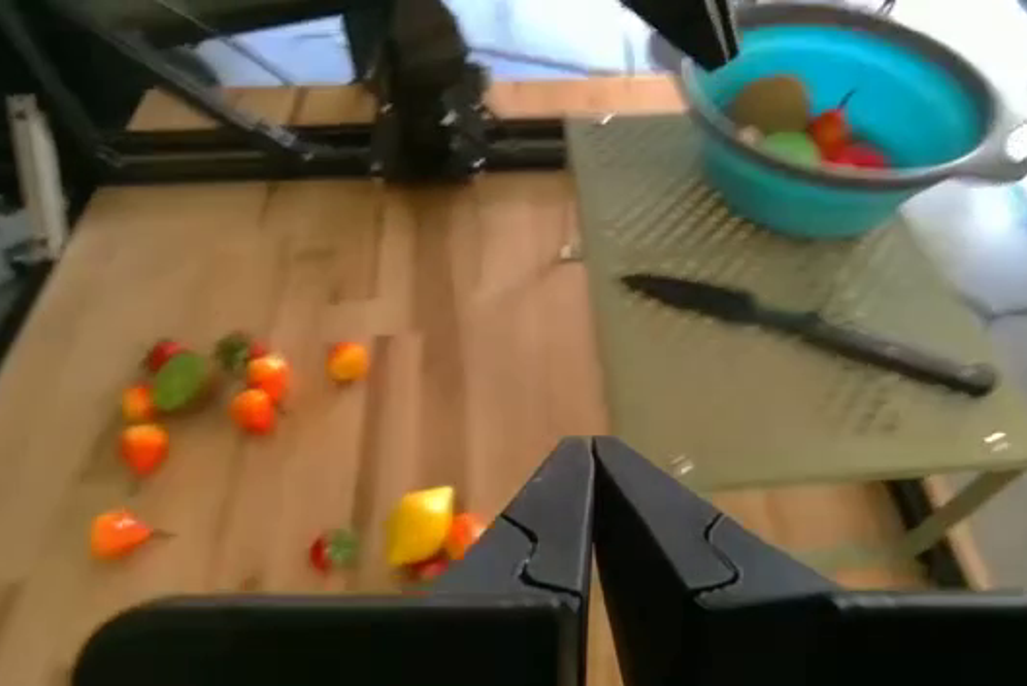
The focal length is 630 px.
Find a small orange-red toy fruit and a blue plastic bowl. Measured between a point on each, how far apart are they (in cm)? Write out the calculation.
Small orange-red toy fruit: pixel (144, 438), depth ≈ 46.6 cm
Blue plastic bowl: pixel (925, 109), depth ≈ 42.6 cm
Offset across the image ≈ 60.6 cm
Depth offset = 46.6 - 42.6 = 4.0 cm
Straight-line distance = √(offset across the image² + depth offset²) = √(60.6² + 4.0²) = 60.7 cm
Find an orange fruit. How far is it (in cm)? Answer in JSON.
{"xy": [251, 407], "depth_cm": 48.4}
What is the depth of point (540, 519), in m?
0.07
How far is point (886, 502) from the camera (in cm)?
47.3
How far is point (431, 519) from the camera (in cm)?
42.3
